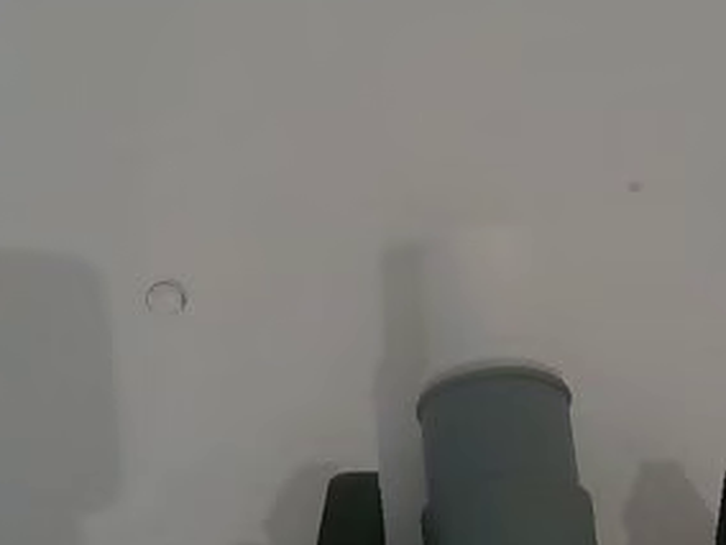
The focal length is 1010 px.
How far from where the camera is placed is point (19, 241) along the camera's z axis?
7.81 inches

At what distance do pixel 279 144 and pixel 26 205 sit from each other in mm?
48

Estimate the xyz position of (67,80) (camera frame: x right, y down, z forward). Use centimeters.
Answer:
(-5.7, -3.7, 21.4)

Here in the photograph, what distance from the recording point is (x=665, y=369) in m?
0.185

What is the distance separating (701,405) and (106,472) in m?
0.108

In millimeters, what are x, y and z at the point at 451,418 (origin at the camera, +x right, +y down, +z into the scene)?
(14, 24, 163)

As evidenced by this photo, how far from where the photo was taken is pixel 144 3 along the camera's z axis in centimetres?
22.3

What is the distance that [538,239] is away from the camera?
0.650ft

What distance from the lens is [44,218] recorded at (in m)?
0.200

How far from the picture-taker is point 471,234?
19.8cm

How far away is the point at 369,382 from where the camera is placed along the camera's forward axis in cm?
18.6

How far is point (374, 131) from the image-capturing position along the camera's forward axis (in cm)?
21.0

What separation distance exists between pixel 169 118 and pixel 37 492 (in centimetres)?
7.7

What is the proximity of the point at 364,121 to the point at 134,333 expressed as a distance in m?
0.062

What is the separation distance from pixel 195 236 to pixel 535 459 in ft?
0.263

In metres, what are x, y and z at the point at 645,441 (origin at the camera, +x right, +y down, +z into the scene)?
(0.052, 0.031, 0.178)

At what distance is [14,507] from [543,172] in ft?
0.381

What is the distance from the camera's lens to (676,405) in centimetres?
18.1
